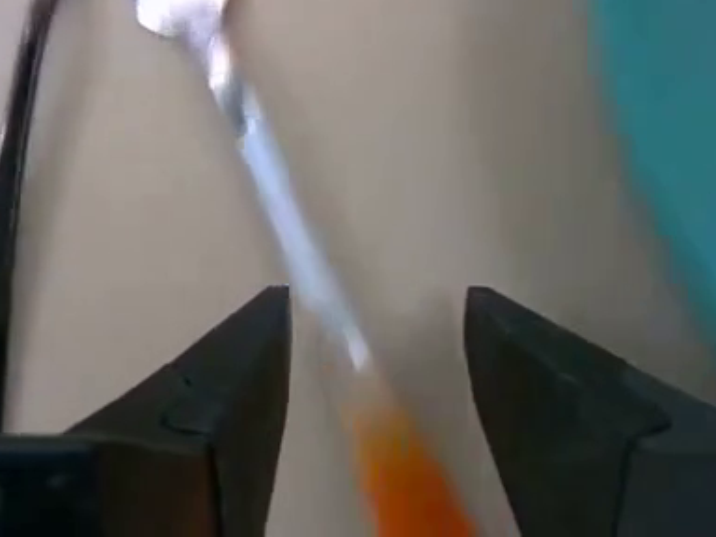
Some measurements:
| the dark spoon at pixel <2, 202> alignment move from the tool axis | Left by 7.8 cm, then up by 1.3 cm |
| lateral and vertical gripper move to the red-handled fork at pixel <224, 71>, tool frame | Left by 3.2 cm, then up by 3.8 cm |
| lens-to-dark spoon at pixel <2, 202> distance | 12.7 cm |
